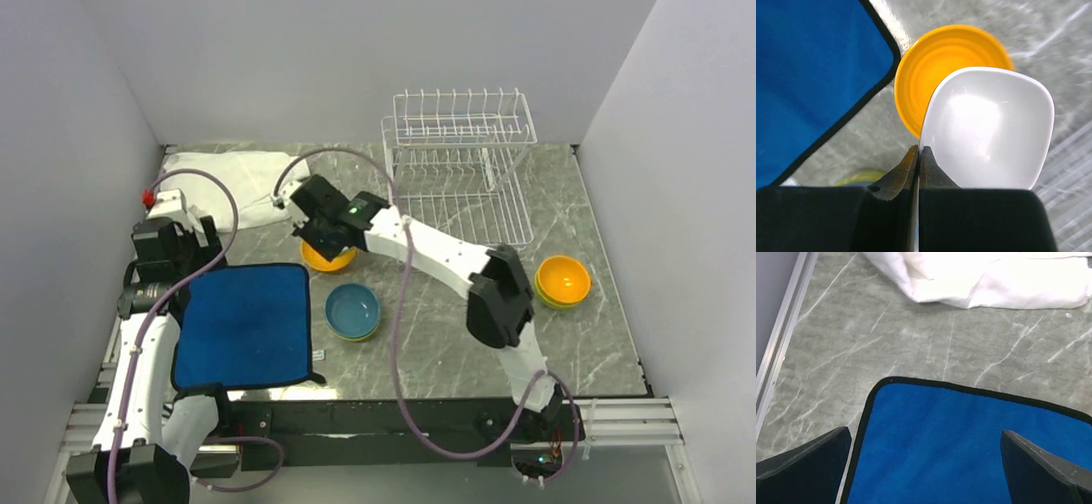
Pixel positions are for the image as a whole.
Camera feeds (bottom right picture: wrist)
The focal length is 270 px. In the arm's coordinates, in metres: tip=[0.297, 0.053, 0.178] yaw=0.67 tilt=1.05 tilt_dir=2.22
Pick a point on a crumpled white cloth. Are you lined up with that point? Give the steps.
Crumpled white cloth: pixel (991, 270)
Spot straight below the gripper: (926, 441)
Error right in the picture ≈ 0.073 m
Error up in the picture ≈ 0.197 m
Picture right, in the arm's axes = (cos(yaw), sin(yaw)) = (cos(0.67), sin(0.67)) = (0.784, 0.621)
Picture up, in the arm's axes = (-sin(yaw), cos(yaw)) = (-0.621, 0.784)
Move = error right × picture right + error up × picture up = 0.073 × (0.784, 0.621) + 0.197 × (-0.621, 0.784) = (-0.065, 0.200) m
Goal = tip + move = (0.297, 0.053) + (-0.065, 0.200) = (0.232, 0.253) m
Distance to move = √((-0.065)² + 0.200²) = 0.210 m
Lined up (within 0.02 m)? 0.210 ≥ 0.02, so no
